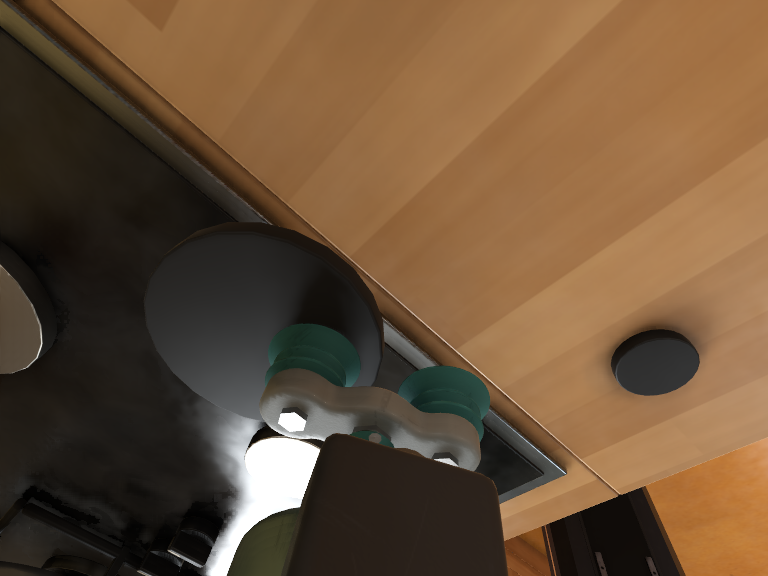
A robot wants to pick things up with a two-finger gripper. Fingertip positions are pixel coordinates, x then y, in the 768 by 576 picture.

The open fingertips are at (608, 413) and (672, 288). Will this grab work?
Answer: Yes

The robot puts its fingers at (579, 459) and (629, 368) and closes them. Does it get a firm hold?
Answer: No

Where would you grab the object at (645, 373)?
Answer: [[594, 383], [715, 333]]

